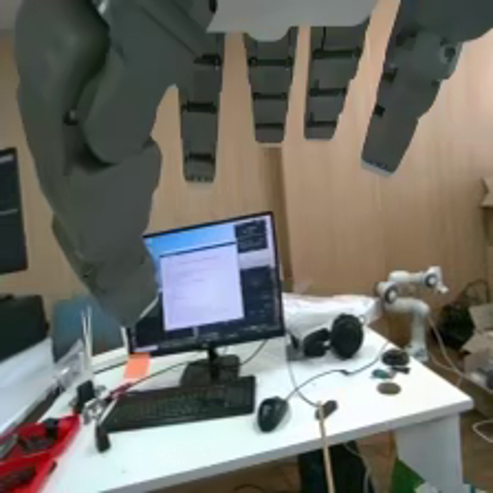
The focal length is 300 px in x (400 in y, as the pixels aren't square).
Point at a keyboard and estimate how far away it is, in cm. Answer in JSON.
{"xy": [234, 397], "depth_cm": 84.8}
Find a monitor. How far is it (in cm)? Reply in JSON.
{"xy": [218, 282], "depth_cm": 101.6}
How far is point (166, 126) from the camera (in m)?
2.544
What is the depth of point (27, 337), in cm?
108.3
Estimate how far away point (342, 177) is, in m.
2.504
